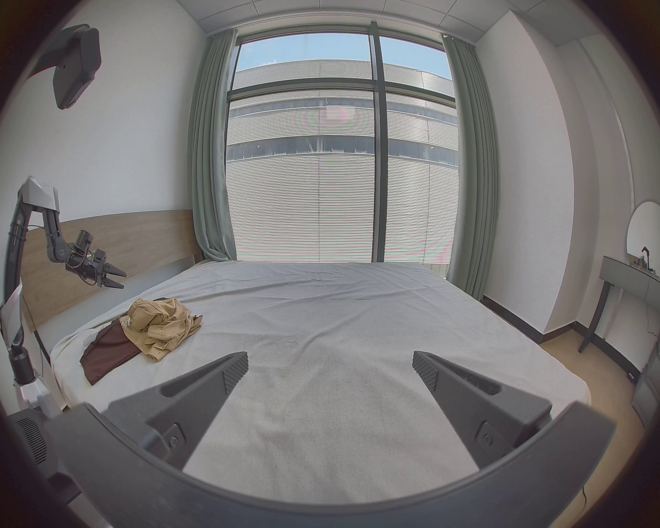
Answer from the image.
The range from the camera to pixel (240, 301) is 2.5 feet.
Pixel (317, 112) has a depth from the camera of 4.1 feet.
Out of pixel (257, 277) and pixel (312, 255), the one further from the camera is pixel (312, 255).
Between pixel (312, 255) and pixel (300, 148), the distance is 3.1 feet.
Measured in 3D, the distance from pixel (257, 277) to pixel (393, 237) is 3.6 feet.
Pixel (300, 148) appears at a camera distance of 4.4 feet.
Pixel (256, 165) and pixel (317, 112) are 2.3 feet apart.
